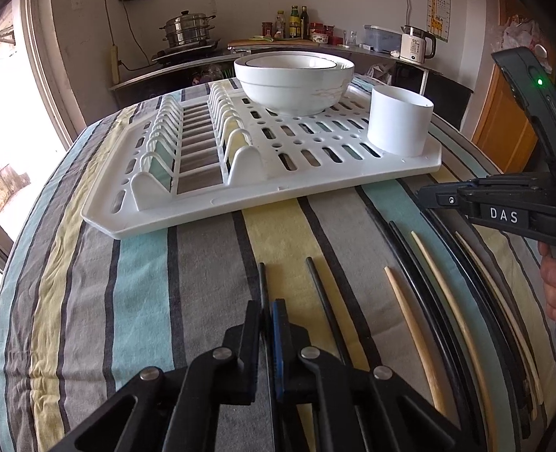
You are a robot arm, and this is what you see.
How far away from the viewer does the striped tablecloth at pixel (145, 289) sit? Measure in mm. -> 133 millimetres
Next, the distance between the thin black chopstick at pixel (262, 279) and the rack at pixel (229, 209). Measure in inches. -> 2.3 inches
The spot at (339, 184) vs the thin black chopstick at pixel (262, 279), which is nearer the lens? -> the thin black chopstick at pixel (262, 279)
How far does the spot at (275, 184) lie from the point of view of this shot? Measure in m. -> 0.180 metres
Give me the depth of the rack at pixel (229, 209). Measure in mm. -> 164 millimetres
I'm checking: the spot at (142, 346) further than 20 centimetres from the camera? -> no
